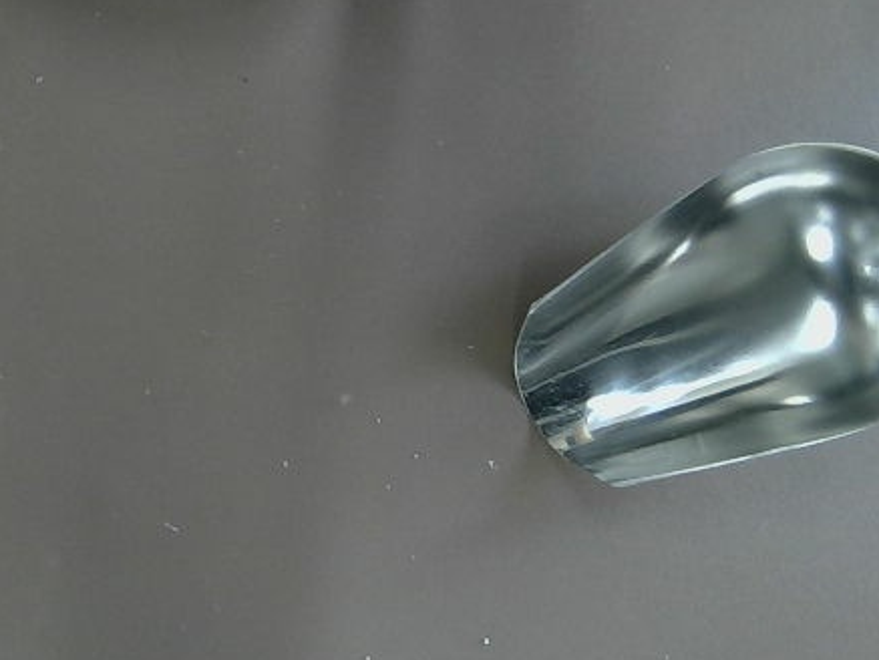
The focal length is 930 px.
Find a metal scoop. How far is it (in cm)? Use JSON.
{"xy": [751, 318], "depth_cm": 32.1}
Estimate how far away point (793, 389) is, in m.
0.320
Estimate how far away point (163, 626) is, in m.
0.336
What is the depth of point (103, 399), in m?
0.343
